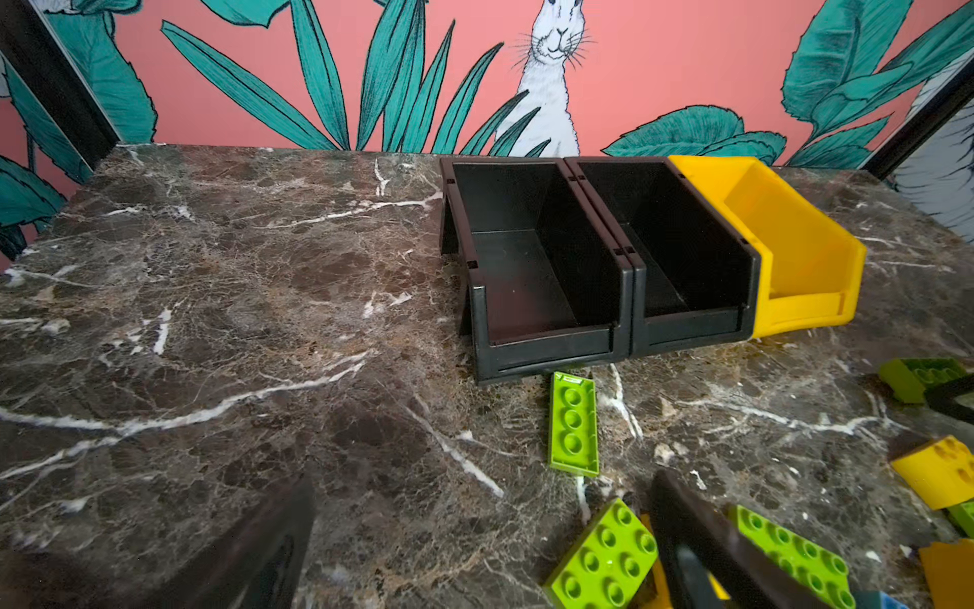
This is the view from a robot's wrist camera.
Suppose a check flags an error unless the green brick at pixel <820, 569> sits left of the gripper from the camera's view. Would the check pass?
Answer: no
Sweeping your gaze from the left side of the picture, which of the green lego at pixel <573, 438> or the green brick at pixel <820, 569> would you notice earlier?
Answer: the green lego
